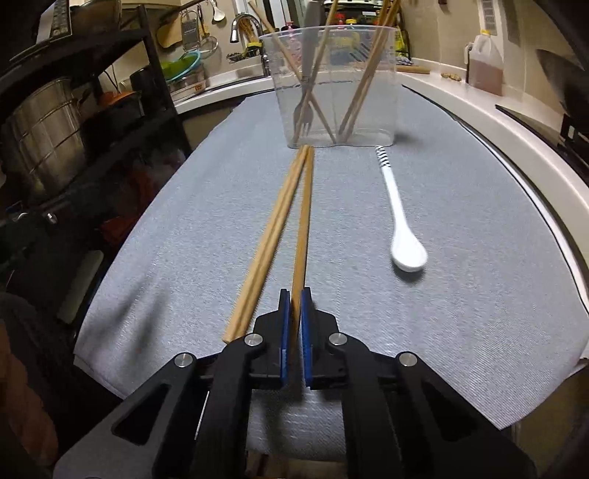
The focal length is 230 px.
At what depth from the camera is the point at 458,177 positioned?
0.188 m

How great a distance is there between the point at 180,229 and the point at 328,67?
233mm

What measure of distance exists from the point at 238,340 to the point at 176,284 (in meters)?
0.101

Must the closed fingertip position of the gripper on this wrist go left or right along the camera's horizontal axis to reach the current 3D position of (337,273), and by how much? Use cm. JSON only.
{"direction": "right", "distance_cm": 2.6}

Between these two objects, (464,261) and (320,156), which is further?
(320,156)

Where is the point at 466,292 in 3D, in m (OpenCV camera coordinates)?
(0.110, 0.032, 0.111)

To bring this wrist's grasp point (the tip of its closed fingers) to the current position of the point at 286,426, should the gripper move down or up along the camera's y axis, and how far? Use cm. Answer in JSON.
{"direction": "down", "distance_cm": 5.3}

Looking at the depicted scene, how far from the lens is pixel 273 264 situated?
153 mm

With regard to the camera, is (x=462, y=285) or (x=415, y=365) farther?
(x=462, y=285)

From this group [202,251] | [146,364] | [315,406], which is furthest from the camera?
[202,251]

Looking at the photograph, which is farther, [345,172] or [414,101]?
[414,101]

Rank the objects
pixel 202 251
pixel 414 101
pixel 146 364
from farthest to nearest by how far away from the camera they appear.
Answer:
1. pixel 414 101
2. pixel 202 251
3. pixel 146 364

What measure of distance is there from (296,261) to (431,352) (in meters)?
0.103

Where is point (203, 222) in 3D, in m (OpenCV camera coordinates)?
(-0.085, -0.018, 0.200)

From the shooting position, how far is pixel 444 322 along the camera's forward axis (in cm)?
10.3

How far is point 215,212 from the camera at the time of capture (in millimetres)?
206

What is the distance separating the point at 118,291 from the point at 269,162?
21.6 centimetres

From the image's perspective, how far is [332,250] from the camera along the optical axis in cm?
15.3

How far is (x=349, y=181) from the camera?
0.673ft

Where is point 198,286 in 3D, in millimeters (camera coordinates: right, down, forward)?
(-68, 32, 149)

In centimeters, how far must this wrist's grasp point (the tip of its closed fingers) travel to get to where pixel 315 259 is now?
3.5

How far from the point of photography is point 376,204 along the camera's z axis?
178 mm

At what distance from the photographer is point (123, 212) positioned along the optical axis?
22.93 inches

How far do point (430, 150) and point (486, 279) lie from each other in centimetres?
19.1

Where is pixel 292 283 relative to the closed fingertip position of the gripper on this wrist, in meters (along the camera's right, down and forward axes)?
(-0.002, -0.010, 0.011)

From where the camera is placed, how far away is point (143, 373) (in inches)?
4.11

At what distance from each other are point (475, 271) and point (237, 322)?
16.1cm
